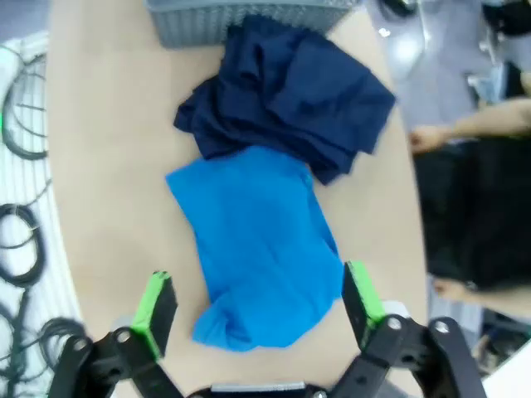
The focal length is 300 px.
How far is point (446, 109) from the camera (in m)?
1.537
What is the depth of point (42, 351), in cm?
49.2
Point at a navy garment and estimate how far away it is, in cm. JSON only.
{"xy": [286, 93], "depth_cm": 34.2}
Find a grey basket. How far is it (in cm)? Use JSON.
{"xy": [185, 22], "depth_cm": 33.8}
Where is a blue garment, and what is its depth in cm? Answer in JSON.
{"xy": [268, 250], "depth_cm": 39.4}
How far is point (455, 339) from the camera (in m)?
0.079
